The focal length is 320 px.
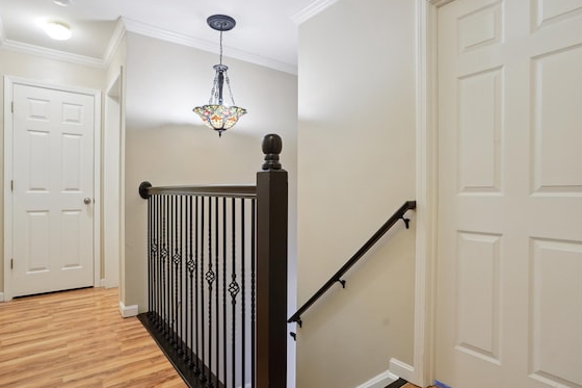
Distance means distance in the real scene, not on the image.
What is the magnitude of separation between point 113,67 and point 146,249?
1.84 metres

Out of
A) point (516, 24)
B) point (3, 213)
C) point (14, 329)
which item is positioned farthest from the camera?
point (3, 213)

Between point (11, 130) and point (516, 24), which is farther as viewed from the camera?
point (11, 130)

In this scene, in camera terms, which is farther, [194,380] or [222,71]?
[222,71]

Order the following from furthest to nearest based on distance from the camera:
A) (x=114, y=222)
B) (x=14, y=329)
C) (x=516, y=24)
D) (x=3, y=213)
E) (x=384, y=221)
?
(x=114, y=222) → (x=3, y=213) → (x=14, y=329) → (x=384, y=221) → (x=516, y=24)

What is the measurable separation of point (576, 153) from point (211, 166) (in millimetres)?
2647

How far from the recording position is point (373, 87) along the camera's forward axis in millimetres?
2067

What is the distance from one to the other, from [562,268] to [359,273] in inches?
40.5

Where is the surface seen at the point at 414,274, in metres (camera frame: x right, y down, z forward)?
(0.68, 0.44, 1.81)

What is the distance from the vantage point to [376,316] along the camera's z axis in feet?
6.59

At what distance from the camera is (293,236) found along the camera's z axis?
12.6 feet

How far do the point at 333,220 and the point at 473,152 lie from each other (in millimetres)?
999

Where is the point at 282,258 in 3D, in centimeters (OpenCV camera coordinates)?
(-3, 23, 114)

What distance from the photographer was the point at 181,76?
2.94m

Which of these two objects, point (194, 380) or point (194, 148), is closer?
point (194, 380)

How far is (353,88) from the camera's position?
7.22ft

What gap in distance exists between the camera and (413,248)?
5.98 feet

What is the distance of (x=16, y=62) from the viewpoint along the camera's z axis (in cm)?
301

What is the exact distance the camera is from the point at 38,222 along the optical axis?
3.12 metres

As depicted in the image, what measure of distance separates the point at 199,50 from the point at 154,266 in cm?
203

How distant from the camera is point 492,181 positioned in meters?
1.60

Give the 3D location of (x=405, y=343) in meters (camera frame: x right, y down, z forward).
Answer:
(0.64, 0.84, 1.85)

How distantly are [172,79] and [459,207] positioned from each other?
2.54 meters
